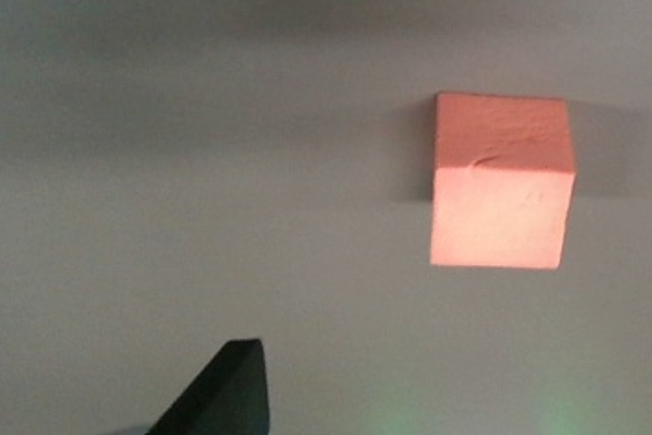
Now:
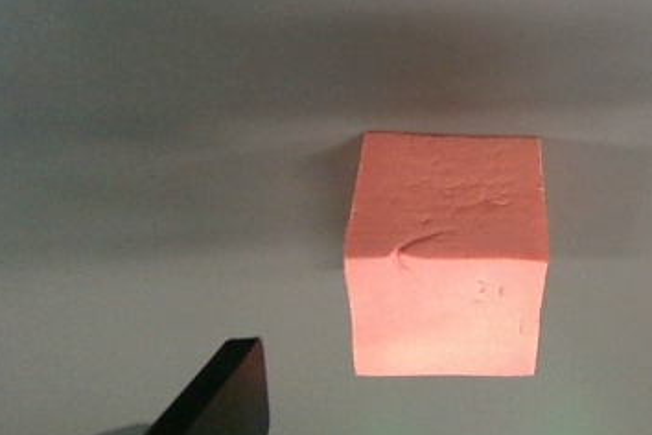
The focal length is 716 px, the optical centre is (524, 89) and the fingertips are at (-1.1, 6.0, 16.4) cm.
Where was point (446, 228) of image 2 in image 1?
[504, 152]
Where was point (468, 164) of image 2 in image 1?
[514, 115]
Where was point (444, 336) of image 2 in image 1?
[497, 232]
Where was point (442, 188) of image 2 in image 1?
[498, 129]
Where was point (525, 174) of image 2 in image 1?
[555, 122]
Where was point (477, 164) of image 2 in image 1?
[521, 115]
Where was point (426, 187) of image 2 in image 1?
[486, 127]
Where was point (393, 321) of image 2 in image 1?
[463, 218]
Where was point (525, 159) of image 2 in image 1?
[554, 112]
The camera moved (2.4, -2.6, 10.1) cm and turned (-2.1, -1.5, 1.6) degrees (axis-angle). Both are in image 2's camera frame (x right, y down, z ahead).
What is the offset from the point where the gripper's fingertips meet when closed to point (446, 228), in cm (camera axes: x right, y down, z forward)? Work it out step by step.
Same point in image 1: (504, 152)
Lens distortion: small
Without the rotation = (504, 152) rotated by (2.1, 1.5, -1.6) degrees = (524, 126)
Disparity in y = 126 - 228 = -102 px
Pixels from centre = 126 - 89 = 37 px
Depth = (focal length * move down - pixels from centre * move ahead) / disparity = (716 * (-2.6) - 37 * 10.1) / (-102) = (-1861.6 - 373.7) / (-102) = -2235.3 / (-102) = 21.9 cm
Right of the camera = (x - centre x) * depth / focal length = (446 - 524) * 21.9 / 716 = -2.4 cm
Down from the camera = (y - centre y) * depth / focal length = (228 - 89) * 21.9 / 716 = 4.3 cm
From the fingertips = (right, down, depth) - fingertips = (-2.4, 4.3, 21.9) - (-1.1, 6.0, 16.4) = (-1.3, -1.7, 5.5) cm
Would closing now pinch that exact spot? no
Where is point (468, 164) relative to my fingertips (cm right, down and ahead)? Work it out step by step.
Same point in image 1: (514, 115)
Lens distortion: small
Without the rotation = (514, 115) rotated by (2.1, 1.5, -1.6) degrees = (533, 89)
Disparity in y = 89 - 164 = -75 px
Pixels from centre = 89 - 89 = 0 px
Depth = (focal length * move down - pixels from centre * move ahead) / disparity = (716 * (-2.6) - 0 * 10.1) / (-75) = (-1861.6 - 0) / (-75) = -1861.6 / (-75) = 24.8 cm
Right of the camera = (x - centre x) * depth / focal length = (468 - 524) * 24.8 / 716 = -1.9 cm
Down from the camera = (y - centre y) * depth / focal length = (164 - 89) * 24.8 / 716 = 2.6 cm
From the fingertips = (right, down, depth) - fingertips = (-1.9, 2.6, 24.8) - (-1.1, 6.0, 16.4) = (-0.8, -3.4, 8.4) cm
Would closing now pinch that exact spot? no
